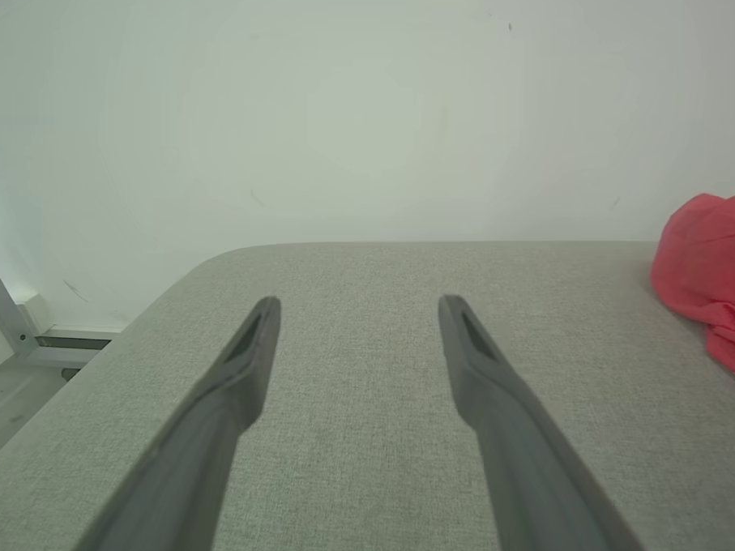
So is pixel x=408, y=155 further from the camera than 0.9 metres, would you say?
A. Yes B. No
B.
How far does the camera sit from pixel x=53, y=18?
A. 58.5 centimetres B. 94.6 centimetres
A.
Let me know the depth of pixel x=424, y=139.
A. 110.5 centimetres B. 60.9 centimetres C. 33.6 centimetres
B.
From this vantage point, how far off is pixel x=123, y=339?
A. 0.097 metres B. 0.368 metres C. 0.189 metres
B.
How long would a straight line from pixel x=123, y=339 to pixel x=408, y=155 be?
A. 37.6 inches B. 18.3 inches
B.
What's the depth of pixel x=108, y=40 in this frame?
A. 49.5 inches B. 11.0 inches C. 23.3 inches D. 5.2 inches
C.
